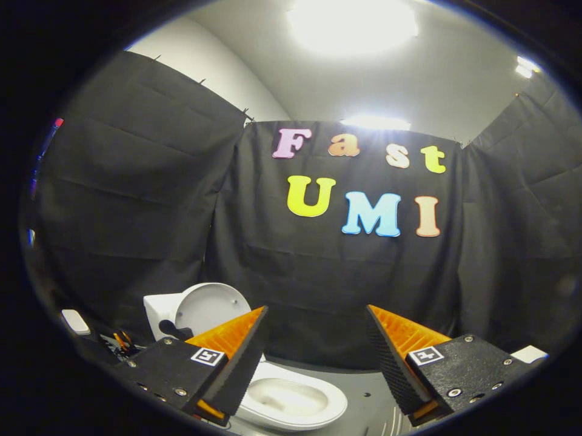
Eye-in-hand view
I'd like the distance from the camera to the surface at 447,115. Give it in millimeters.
1524 mm
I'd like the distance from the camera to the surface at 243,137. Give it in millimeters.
1420 mm
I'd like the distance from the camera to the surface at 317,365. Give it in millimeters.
978 mm
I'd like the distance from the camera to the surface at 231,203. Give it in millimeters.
1317 mm
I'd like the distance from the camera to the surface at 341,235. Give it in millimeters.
1107 mm
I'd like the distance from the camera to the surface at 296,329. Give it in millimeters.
1071 mm
